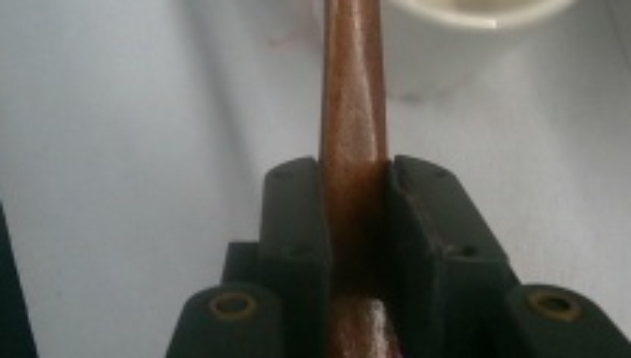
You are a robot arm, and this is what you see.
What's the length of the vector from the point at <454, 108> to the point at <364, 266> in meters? 0.111
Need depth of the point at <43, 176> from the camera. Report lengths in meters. 0.183
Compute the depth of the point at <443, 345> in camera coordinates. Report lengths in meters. 0.074
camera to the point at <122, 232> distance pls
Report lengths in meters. 0.183
